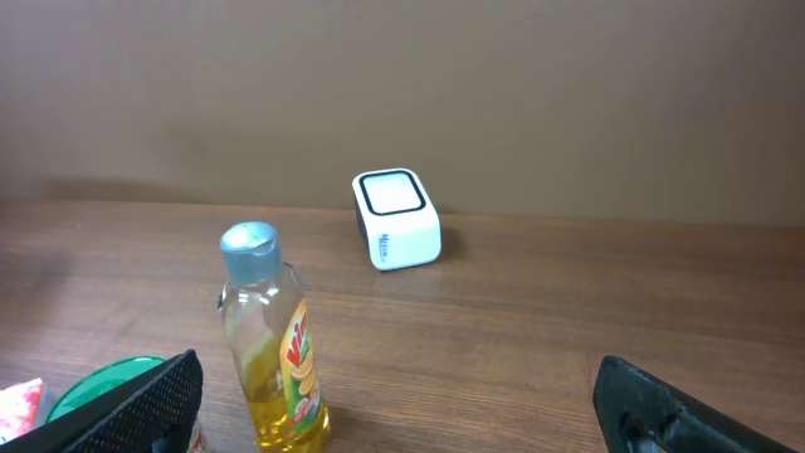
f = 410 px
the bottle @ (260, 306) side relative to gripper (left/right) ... left
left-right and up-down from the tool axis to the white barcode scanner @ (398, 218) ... 0.3 cm left and 12.1 cm down
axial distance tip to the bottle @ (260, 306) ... 11.4 cm
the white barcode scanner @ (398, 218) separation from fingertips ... 39.0 cm
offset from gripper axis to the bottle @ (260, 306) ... 7.7 cm left and 6.3 cm down
